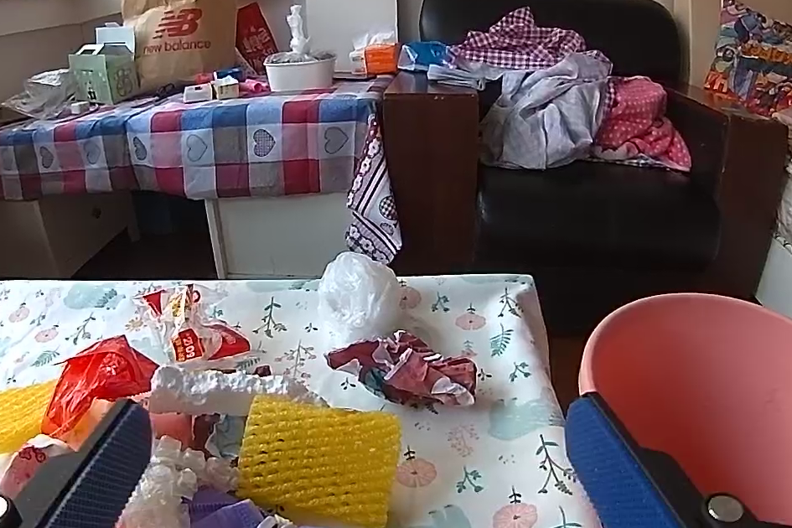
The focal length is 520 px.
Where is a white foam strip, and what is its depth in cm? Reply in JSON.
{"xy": [223, 392], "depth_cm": 26.1}
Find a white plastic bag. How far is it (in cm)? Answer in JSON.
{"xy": [357, 292], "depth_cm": 35.3}
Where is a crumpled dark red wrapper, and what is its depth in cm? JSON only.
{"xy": [407, 367], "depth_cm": 29.8}
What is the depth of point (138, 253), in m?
1.60
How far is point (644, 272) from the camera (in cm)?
98.8
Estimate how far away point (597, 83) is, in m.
1.05
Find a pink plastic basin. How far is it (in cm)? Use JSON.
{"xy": [734, 413], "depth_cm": 31.7}
